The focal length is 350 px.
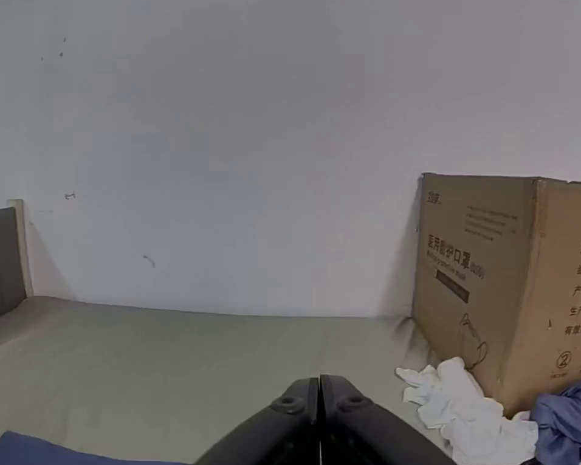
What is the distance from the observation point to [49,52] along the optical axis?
104.5 centimetres

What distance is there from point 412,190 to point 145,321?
971 millimetres

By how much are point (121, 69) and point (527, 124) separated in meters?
1.475

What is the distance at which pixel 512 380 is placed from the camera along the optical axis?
1.740 feet

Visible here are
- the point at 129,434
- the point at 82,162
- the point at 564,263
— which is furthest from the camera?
the point at 82,162

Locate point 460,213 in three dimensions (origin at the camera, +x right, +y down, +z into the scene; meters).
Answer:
(0.421, -0.048, 0.788)

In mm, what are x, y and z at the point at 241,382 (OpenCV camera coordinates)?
(-117, 341, 743)

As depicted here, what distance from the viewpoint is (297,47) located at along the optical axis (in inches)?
40.31

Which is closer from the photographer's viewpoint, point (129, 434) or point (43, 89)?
point (129, 434)

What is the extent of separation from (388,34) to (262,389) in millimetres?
1116

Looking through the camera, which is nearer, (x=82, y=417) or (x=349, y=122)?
(x=82, y=417)

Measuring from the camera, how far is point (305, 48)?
102.4cm

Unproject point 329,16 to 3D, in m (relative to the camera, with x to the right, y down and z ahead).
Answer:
(0.113, -0.717, 1.001)

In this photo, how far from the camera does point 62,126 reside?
109.3 cm

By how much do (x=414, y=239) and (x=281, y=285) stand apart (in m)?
0.478

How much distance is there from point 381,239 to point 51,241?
49.00 inches

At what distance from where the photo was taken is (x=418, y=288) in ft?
3.572

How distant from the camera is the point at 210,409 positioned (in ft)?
2.090

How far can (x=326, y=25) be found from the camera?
1006 mm

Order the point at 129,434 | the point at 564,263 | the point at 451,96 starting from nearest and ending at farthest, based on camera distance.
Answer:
the point at 564,263
the point at 129,434
the point at 451,96

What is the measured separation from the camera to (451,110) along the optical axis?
3.386 feet

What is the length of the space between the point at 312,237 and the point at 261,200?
0.205m

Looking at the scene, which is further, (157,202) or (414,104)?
(157,202)
